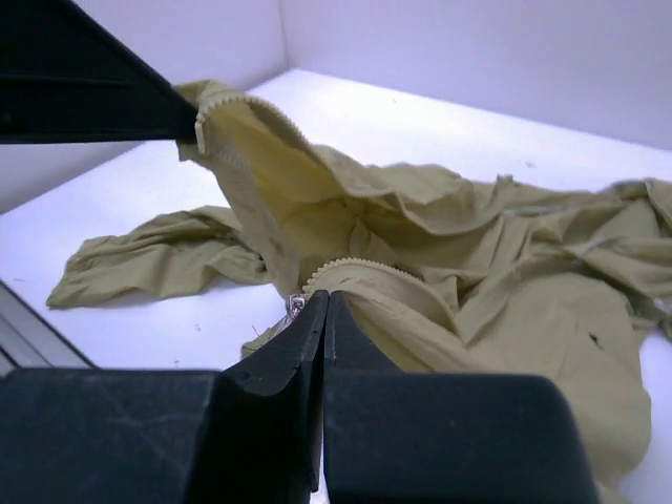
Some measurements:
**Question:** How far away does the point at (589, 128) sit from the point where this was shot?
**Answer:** 65.4 cm

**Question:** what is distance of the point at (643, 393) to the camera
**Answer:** 30.7 cm

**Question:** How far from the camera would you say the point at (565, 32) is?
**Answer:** 59.8 cm

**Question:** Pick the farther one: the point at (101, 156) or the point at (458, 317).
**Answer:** the point at (101, 156)

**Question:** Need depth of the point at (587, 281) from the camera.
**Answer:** 37.2 cm

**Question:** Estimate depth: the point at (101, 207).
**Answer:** 57.5 cm

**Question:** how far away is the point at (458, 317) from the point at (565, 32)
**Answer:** 49.8 cm

